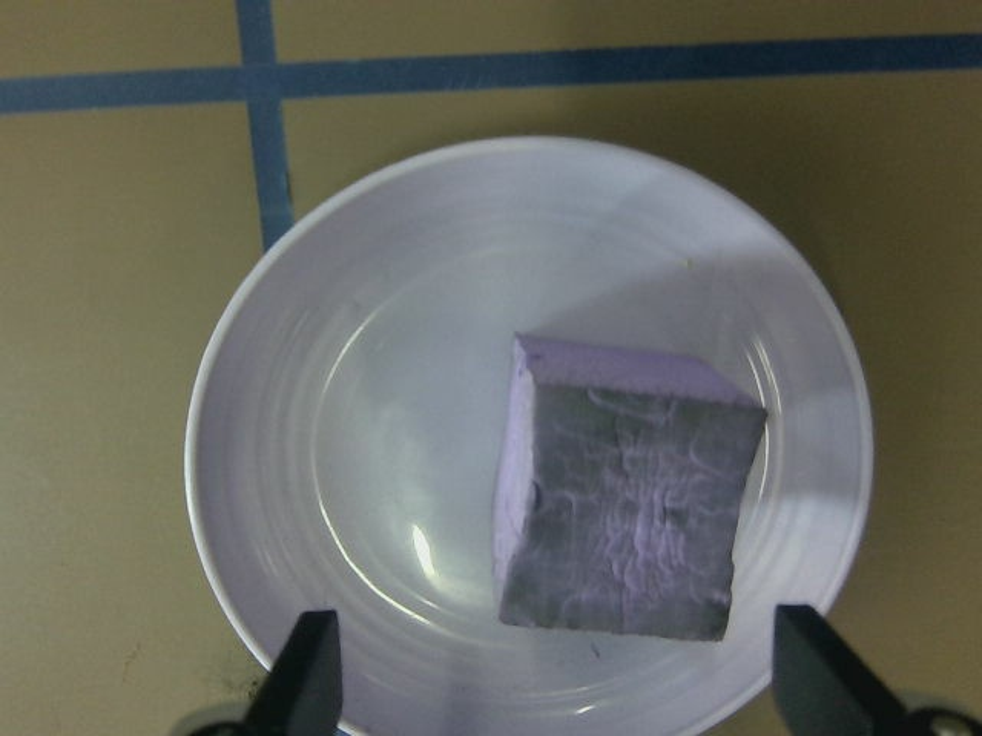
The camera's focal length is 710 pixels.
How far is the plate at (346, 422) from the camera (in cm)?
20.5
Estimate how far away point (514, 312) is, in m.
0.22
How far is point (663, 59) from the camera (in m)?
0.21
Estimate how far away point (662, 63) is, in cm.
20.6
